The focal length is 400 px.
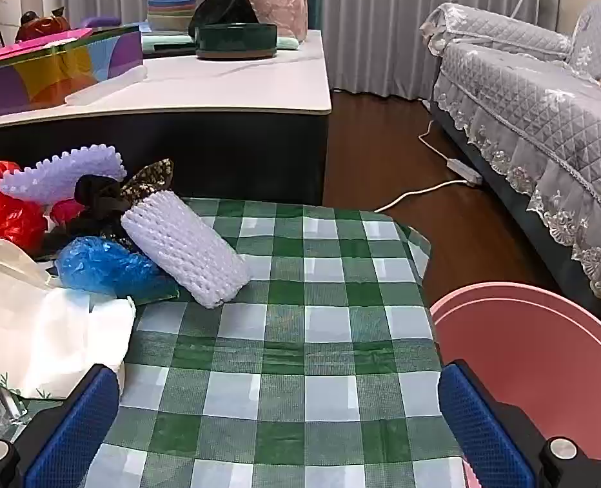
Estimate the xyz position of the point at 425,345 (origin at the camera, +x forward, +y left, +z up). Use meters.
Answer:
(0.246, -0.083, -0.066)

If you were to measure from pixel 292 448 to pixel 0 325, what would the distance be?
197mm

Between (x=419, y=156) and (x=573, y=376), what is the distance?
1.137 metres

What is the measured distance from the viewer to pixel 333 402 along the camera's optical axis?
8.35 inches

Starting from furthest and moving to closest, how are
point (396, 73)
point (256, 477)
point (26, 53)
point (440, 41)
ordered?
point (396, 73) → point (440, 41) → point (26, 53) → point (256, 477)

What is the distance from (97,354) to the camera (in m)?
0.203

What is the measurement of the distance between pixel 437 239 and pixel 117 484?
0.881 meters

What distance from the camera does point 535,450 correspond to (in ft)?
0.210

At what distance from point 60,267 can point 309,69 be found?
17.07 inches

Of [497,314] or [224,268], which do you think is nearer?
[224,268]

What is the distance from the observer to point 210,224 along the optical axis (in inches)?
14.24

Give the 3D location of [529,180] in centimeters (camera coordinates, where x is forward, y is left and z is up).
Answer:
(81.6, -54.0, 15.2)

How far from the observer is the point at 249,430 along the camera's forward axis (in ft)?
0.640

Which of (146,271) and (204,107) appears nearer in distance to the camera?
(146,271)

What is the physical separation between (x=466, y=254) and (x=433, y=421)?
749 mm

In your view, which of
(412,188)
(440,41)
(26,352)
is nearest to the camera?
(26,352)

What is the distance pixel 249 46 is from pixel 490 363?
1.888 feet

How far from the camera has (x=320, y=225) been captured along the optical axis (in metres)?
0.366

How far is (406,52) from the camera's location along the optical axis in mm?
1946

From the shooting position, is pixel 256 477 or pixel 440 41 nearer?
pixel 256 477

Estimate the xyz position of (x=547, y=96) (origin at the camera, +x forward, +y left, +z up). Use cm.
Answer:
(72.5, -56.3, 33.7)

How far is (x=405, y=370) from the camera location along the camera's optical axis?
0.231 m

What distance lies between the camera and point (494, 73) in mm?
985
